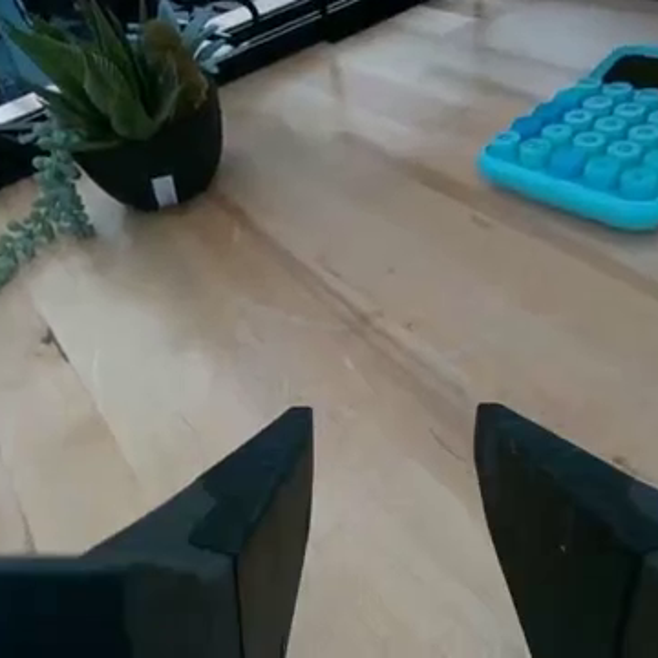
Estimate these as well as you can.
* **TCP lateral offset to the turquoise plastic calculator at (618,148):** right by 4.9 inches
* **in-plane offset from the gripper axis to the dark round pot at (156,172):** left by 5.1 inches, then up by 0.7 inches
* **gripper line to the turquoise plastic calculator at (618,148), vertical (wrist cam):** up by 1.4 inches
* **end effector to the turquoise plastic calculator at (618,148) axial:** 8.5 inches
